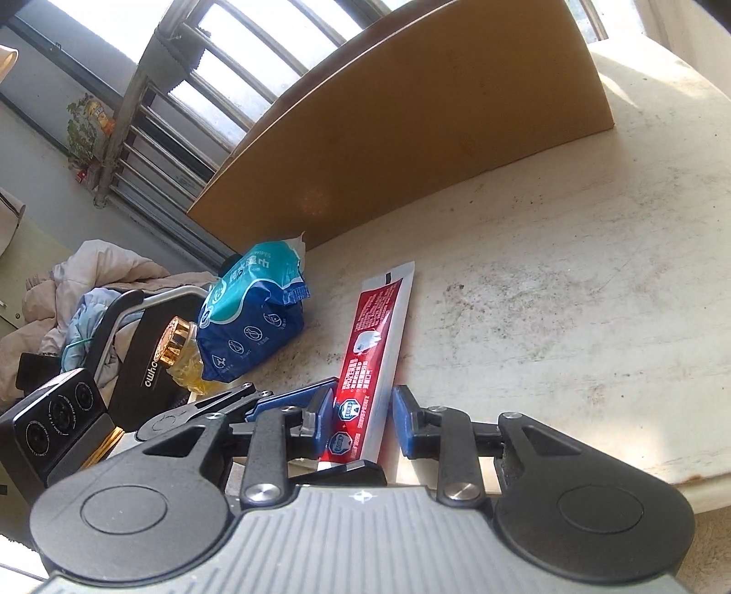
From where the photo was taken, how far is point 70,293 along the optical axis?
459mm

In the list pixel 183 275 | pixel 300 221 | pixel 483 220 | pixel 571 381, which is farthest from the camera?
pixel 183 275

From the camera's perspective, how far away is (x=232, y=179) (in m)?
0.246

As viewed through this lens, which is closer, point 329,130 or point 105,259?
point 329,130

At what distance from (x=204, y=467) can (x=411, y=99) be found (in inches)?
7.79

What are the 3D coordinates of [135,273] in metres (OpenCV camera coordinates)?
(-0.512, -0.085, 0.640)

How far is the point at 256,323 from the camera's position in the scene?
0.227 meters

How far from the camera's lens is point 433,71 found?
0.149 meters

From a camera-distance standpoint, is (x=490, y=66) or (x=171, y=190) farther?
(x=171, y=190)

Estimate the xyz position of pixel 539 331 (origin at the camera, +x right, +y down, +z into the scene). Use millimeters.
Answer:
(73, 8, 128)

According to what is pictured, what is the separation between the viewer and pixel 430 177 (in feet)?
0.707

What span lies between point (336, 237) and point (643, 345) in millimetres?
243

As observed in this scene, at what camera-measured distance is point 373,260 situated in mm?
235

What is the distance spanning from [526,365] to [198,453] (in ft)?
0.391

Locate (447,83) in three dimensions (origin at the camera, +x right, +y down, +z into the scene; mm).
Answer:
(47, -126, 153)

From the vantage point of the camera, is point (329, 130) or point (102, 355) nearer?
point (329, 130)

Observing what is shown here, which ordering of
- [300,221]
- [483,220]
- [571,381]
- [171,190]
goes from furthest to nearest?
[171,190] → [300,221] → [483,220] → [571,381]

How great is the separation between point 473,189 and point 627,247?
0.110m

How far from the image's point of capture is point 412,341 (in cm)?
17.2

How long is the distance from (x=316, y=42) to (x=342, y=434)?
0.747 m

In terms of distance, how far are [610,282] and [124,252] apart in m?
0.833

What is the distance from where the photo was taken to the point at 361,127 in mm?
191

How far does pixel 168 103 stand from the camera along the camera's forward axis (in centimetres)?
72.4
